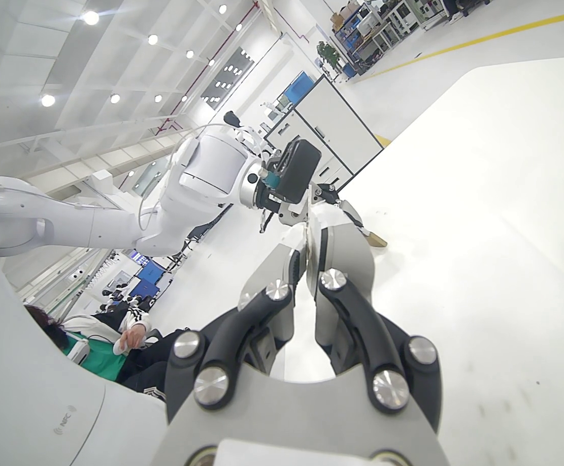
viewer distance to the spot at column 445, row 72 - 8.1 feet
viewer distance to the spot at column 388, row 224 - 1.2 feet
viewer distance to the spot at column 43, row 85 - 10.2 feet
